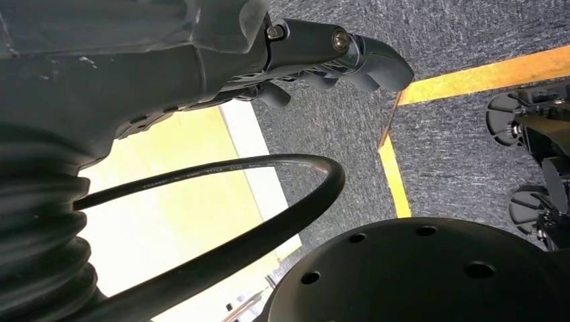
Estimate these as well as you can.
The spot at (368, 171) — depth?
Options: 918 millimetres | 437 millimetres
918 millimetres
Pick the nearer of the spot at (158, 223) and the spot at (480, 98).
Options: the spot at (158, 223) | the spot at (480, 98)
the spot at (480, 98)
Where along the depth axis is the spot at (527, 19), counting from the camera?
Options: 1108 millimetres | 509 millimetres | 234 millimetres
509 millimetres
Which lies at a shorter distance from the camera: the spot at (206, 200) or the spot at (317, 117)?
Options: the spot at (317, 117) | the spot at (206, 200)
the spot at (317, 117)
